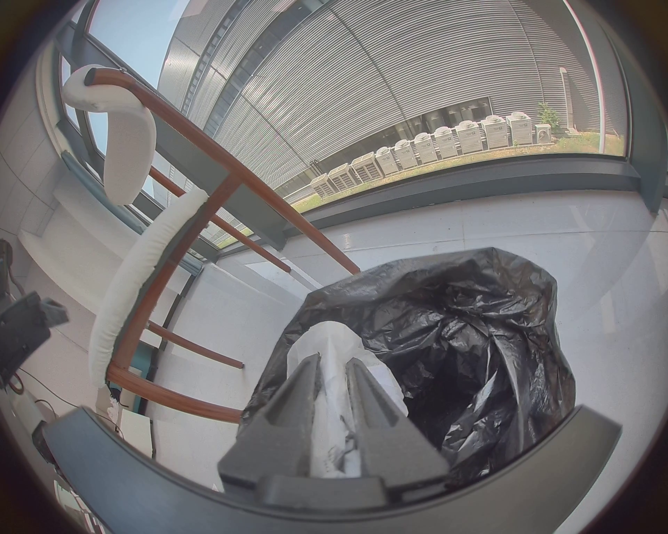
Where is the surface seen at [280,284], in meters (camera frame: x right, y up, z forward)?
(-0.222, -0.068, 0.743)

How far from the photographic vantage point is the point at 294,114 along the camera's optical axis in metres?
0.466

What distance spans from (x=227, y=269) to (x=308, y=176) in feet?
3.621

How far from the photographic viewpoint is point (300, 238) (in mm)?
855

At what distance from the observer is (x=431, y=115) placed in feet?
1.148

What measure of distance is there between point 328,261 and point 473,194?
0.495 metres

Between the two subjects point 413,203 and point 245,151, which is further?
point 245,151

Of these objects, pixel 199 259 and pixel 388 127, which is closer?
pixel 388 127

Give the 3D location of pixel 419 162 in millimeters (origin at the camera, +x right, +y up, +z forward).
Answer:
(268, 325, 477)

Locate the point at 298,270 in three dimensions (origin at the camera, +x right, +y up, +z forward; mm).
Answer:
(-138, -12, 714)

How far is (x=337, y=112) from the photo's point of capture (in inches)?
16.98

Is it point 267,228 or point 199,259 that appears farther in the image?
point 199,259

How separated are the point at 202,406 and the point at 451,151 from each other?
2.656ft

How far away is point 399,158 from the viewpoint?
49.4 centimetres

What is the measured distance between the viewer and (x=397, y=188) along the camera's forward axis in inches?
21.06

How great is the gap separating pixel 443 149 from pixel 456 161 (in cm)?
5.2

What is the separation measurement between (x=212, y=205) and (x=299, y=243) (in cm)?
55.1

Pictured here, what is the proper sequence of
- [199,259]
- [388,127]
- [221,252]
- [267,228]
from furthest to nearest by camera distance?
[199,259], [221,252], [267,228], [388,127]

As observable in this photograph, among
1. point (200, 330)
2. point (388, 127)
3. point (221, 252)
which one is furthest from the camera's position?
point (221, 252)

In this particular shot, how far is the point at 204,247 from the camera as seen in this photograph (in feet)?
5.676

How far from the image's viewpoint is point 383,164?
53.4cm

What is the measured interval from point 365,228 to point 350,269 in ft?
0.624

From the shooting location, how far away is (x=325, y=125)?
0.482m
